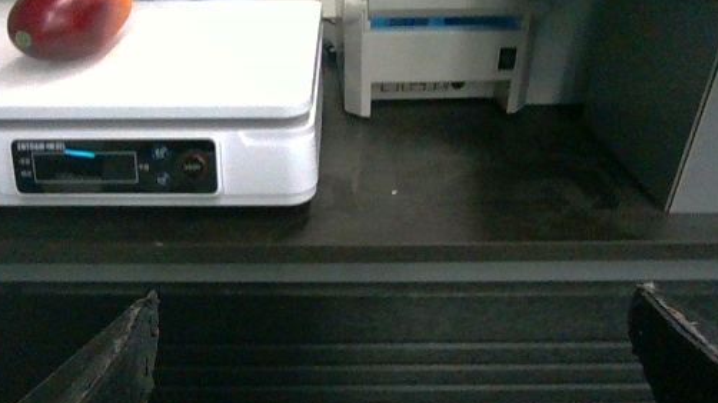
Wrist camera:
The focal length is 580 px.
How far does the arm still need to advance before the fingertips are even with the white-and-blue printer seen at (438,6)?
I'd say 425 millimeters.

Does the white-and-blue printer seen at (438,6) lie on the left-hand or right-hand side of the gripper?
I'd say right.

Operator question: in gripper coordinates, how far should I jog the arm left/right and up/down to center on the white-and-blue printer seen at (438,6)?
Move 75 millimeters to the right and 44 millimeters down.

